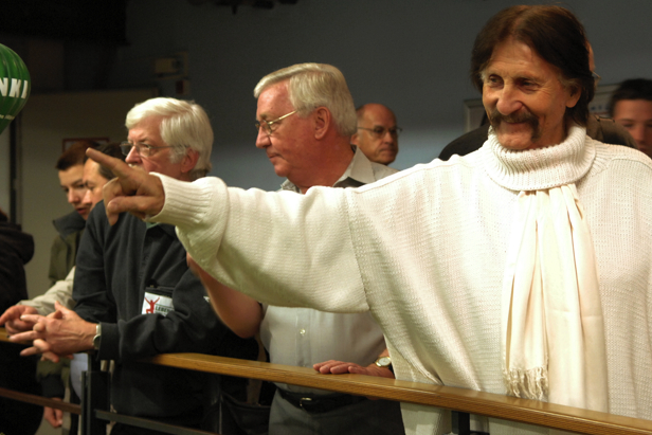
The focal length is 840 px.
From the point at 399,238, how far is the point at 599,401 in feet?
1.51

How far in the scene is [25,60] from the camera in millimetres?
6568

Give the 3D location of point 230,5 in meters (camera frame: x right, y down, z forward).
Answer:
(-0.70, -1.54, 6.10)

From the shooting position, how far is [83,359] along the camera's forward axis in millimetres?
3499

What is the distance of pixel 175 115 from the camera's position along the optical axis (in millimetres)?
2561

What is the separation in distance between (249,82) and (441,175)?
4.48 meters

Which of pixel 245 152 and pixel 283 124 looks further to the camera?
pixel 245 152

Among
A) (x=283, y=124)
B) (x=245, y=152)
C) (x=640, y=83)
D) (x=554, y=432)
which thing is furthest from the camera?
(x=245, y=152)

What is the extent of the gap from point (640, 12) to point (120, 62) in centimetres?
443

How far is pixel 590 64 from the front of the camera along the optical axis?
1647 mm

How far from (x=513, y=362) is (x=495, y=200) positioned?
31 cm

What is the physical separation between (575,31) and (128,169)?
891 mm

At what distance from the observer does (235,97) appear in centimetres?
606

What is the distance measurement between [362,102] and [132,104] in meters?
2.20

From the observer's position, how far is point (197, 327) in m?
2.20

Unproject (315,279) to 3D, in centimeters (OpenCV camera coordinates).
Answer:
(-2, 11, 151)

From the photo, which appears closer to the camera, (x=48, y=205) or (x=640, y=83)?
(x=640, y=83)

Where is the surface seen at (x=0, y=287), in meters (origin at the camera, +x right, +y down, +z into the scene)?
(-1.16, 0.25, 3.05)

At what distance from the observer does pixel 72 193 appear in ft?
13.3

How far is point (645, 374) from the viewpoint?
1.52 metres

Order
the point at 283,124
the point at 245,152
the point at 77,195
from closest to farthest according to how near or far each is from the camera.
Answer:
1. the point at 283,124
2. the point at 77,195
3. the point at 245,152

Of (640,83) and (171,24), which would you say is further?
(171,24)

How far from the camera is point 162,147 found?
8.36ft
